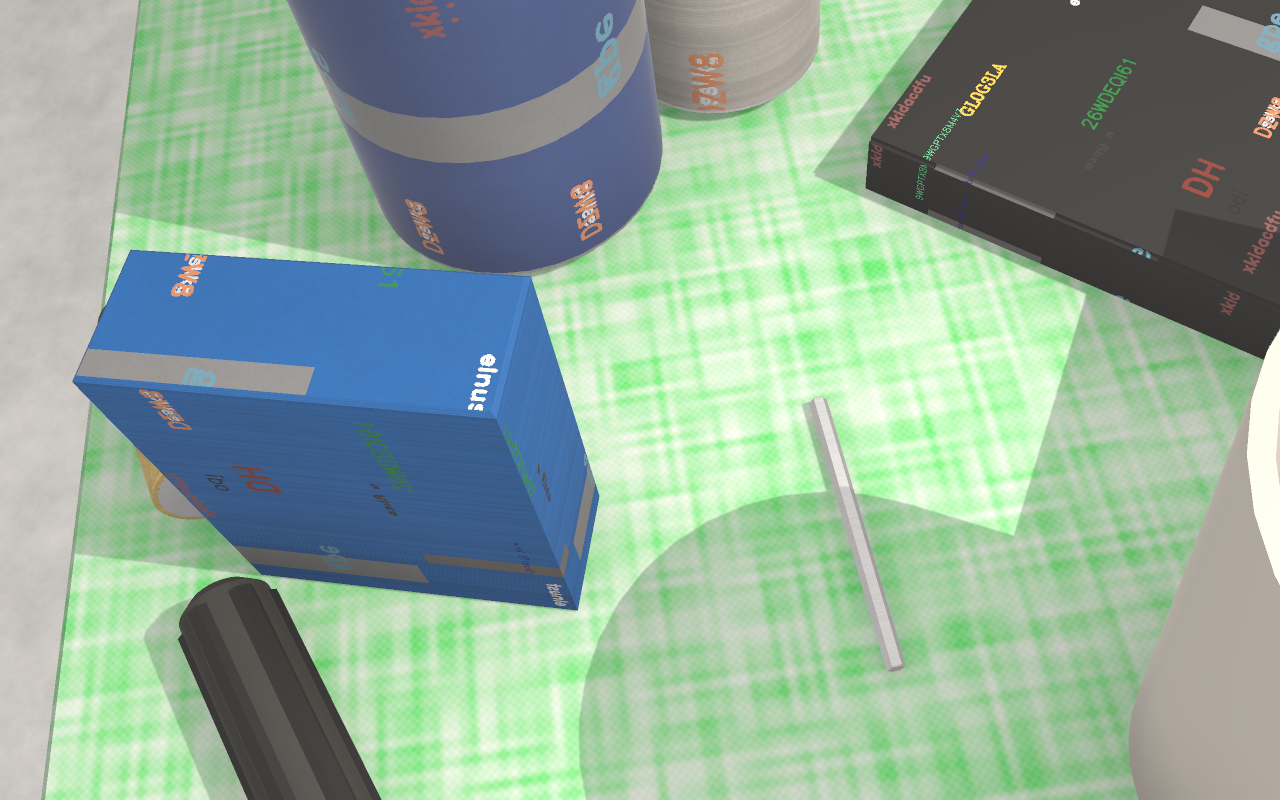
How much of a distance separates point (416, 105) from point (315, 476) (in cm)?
8.0

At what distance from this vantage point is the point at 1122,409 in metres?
0.27

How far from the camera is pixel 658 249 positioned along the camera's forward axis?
300 mm

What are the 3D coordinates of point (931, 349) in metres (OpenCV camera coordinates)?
(0.066, -0.011, 0.277)

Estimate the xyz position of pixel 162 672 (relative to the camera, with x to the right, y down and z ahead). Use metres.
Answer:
(-0.100, 0.057, 0.258)

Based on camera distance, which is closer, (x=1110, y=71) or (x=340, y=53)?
(x=340, y=53)

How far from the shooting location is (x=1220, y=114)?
27.9cm

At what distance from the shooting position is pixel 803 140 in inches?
12.28

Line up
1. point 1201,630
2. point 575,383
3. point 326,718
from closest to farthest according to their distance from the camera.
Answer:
point 1201,630, point 326,718, point 575,383

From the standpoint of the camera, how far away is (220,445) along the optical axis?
0.21 meters

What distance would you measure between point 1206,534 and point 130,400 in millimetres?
162

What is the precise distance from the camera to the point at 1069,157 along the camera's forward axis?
0.28 meters

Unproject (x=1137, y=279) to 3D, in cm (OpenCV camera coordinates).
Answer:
(10.9, -2.7, 27.1)

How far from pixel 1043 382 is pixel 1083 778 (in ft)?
0.28

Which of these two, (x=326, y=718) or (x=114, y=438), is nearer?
(x=326, y=718)

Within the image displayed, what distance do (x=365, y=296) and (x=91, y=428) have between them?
0.423 ft

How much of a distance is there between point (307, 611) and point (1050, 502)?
158mm

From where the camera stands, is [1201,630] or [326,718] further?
[326,718]

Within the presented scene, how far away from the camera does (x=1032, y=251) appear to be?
0.28m

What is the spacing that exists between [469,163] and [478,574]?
0.284ft

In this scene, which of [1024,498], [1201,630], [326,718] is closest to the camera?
[1201,630]

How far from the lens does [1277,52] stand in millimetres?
287

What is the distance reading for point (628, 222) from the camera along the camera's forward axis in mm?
299
